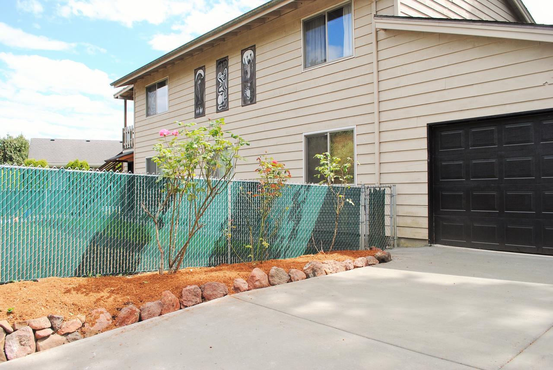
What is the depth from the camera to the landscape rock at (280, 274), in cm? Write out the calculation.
Edges: (268, 276), (289, 276)
Physical span across the view ≈ 26.3 cm
Apparent span = 289 - 268 = 21 px
Focal length ≈ 380 px
Depth = focal length * physical span / apparent span = 380 * 26.3 / 21 = 475.9 cm
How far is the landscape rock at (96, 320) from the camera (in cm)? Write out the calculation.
Edges: (84, 322), (112, 322)
Physical span across the view ≈ 23.3 cm
Apparent span = 112 - 84 = 28 px
Depth = focal length * physical span / apparent span = 380 * 23.3 / 28 = 316.2 cm
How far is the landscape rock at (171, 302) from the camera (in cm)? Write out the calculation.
Edges: (167, 290), (167, 313)
Physical span across the view ≈ 22.2 cm
Apparent span = 313 - 290 = 23 px
Depth = focal length * physical span / apparent span = 380 * 22.2 / 23 = 366.8 cm
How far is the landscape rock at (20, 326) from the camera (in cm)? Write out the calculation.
Edges: (12, 327), (27, 321)
Physical span across the view ≈ 12.1 cm
Apparent span = sqrt((27 - 12)^2 + (327 - 321)^2) = 16 px
Depth = focal length * physical span / apparent span = 380 * 12.1 / 16 = 287.4 cm
